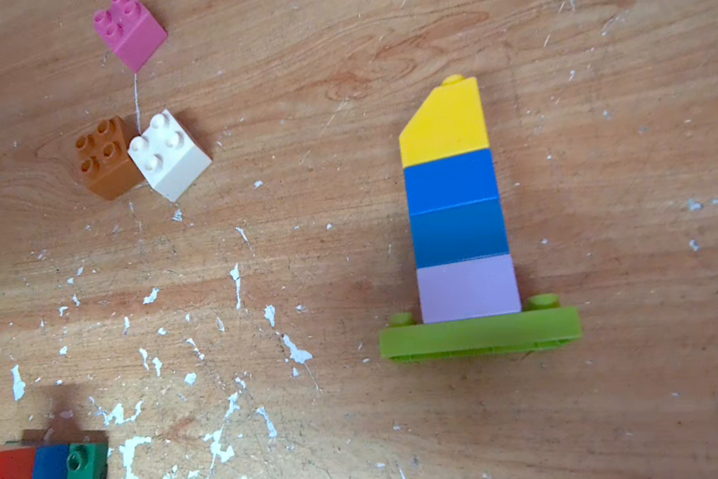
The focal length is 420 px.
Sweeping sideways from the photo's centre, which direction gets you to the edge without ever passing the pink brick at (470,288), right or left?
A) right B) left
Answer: B) left
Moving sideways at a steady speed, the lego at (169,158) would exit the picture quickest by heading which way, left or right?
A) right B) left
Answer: B) left
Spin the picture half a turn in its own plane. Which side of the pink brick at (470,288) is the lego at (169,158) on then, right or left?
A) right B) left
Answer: A) right
